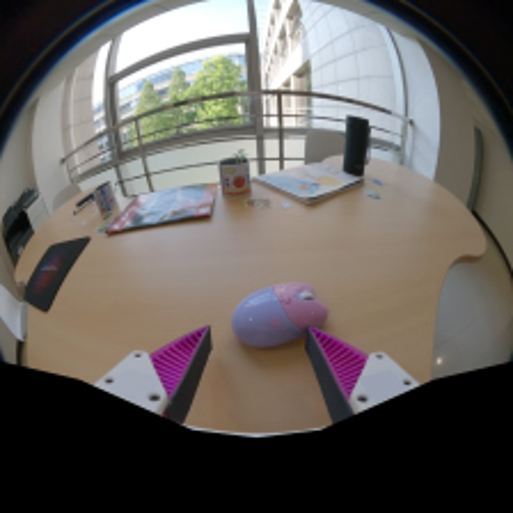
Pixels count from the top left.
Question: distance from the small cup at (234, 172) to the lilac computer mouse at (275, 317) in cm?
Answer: 34.2

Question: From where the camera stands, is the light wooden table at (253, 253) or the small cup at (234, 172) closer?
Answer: light wooden table

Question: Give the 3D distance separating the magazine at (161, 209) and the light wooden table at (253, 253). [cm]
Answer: 27.9

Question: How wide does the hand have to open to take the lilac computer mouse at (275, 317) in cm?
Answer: 6.1

